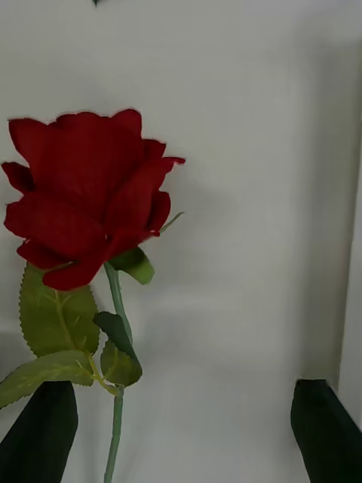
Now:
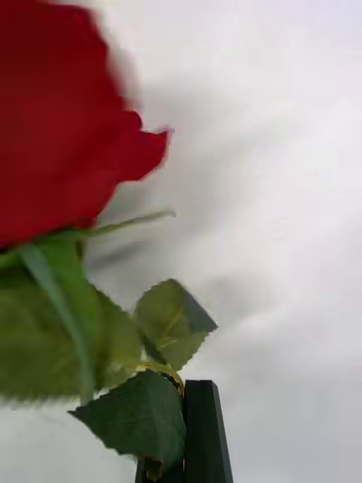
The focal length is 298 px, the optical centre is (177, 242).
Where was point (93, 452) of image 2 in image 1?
out of view
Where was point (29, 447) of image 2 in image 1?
out of view
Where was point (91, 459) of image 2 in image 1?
out of view
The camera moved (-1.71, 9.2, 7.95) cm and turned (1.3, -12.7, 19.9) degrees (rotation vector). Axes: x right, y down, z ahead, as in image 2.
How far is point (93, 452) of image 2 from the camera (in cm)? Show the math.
In image 1: out of view, so can't triangulate
Estimated depth ~ 14.7 cm
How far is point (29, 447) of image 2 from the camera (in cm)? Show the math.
In image 1: out of view, so can't triangulate
Estimated depth ~ 14.9 cm
